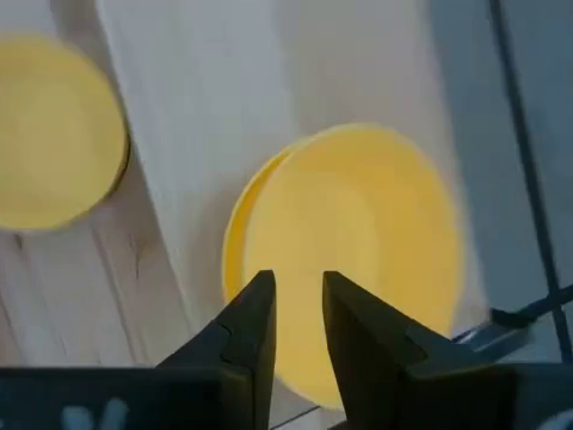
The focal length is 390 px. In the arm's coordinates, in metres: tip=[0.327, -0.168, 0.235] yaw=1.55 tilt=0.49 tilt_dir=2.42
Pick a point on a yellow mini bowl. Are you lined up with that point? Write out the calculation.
Yellow mini bowl: at (19, 143)
Spot straight below the gripper: (241, 261)
Error right in the image ≈ -0.121 m
Error up in the image ≈ 0.072 m
Image right, in the arm's axes = (cos(yaw), sin(yaw)) = (cos(1.55), sin(1.55)) = (0.021, 1.000)
Image up, in the arm's axes = (-sin(yaw), cos(yaw)) = (-1.000, 0.021)
Move = error right * image right + error up * image up = -0.121 * (0.021, 1.000) + 0.072 * (-1.000, 0.021) = (-0.075, -0.119) m
New position = tip + move = (0.327, -0.168) + (-0.075, -0.119) = (0.252, -0.287) m
Distance to move = sqrt((-0.075)^2 + (-0.119)^2) = 0.141 m
Lined up (within 0.02 m)? 0.141 >= 0.02, so no
